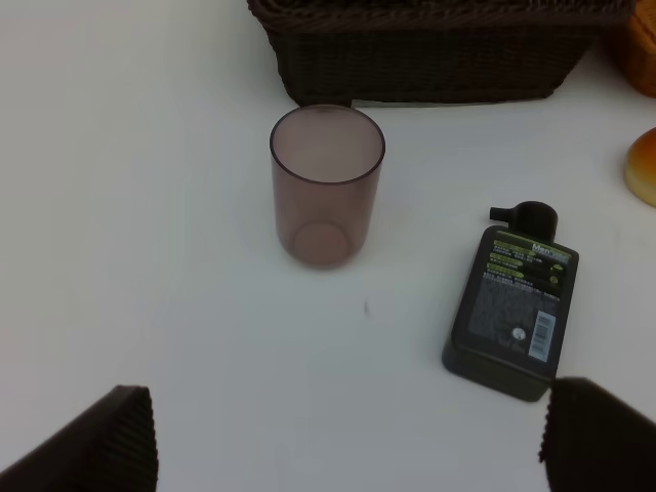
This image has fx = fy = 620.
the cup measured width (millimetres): 64
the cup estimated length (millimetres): 111
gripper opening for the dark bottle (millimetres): 64
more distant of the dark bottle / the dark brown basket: dark brown basket
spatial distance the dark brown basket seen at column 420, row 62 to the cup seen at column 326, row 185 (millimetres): 186
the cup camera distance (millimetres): 353
